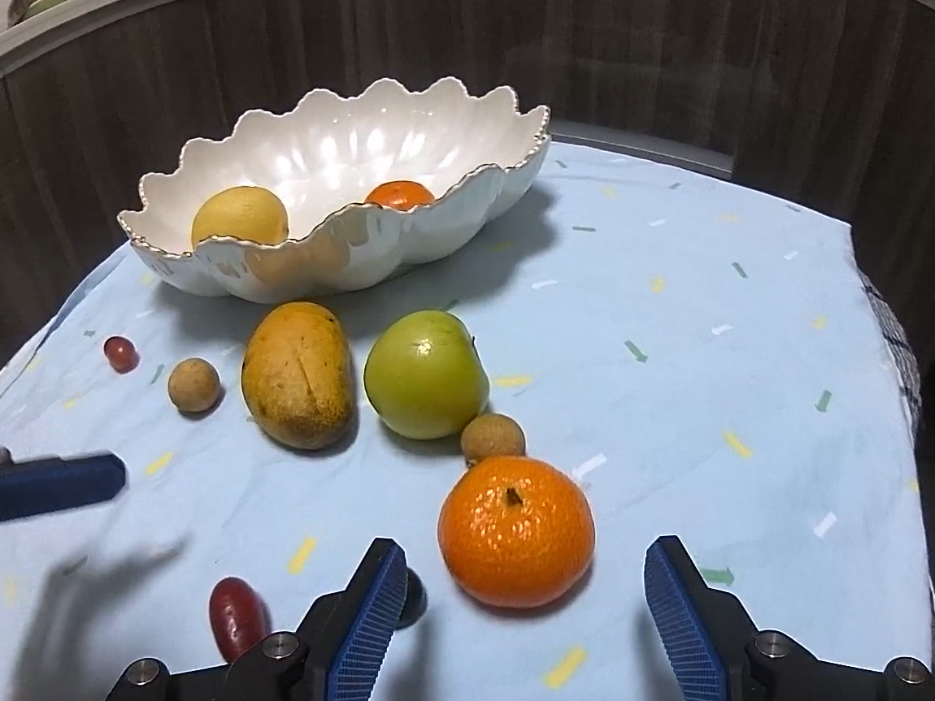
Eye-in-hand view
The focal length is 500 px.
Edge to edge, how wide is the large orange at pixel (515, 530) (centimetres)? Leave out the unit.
4.6
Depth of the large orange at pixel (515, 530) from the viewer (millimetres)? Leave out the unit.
132
